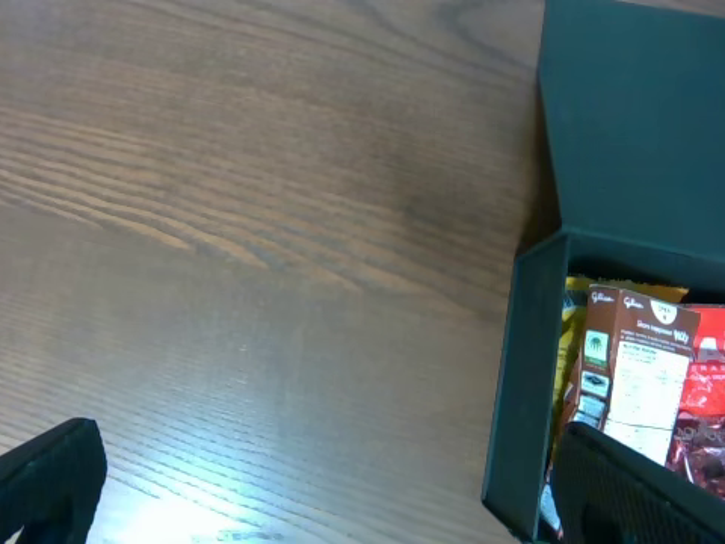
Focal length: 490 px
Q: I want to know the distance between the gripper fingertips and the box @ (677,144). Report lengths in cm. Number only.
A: 39.0
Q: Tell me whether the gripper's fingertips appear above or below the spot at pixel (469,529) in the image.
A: above
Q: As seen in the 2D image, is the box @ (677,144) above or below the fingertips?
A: above
